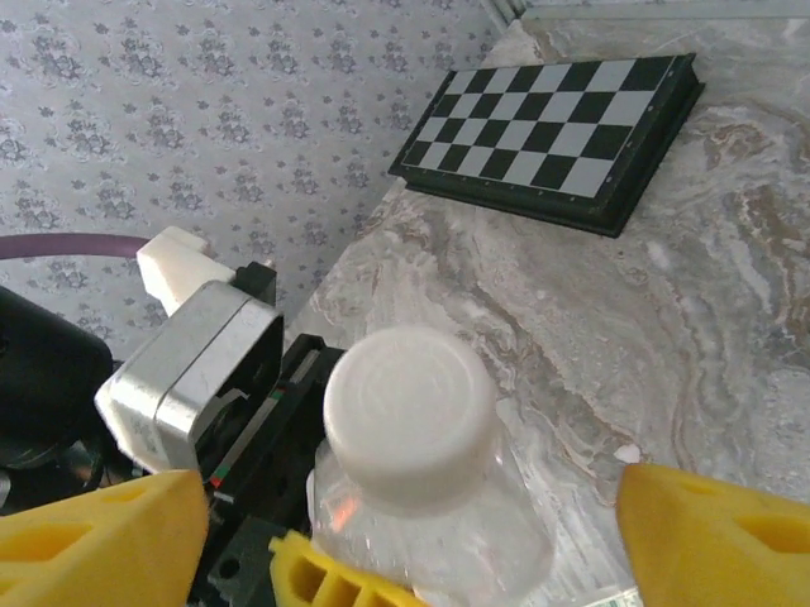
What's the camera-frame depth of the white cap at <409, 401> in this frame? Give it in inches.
Roughly 3.5 inches.
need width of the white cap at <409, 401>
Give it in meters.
I'd estimate 0.031 meters.
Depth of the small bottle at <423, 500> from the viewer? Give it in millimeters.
About 93 millimeters.
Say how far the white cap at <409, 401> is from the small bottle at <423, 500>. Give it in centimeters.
Best guess: 2.0 centimeters.
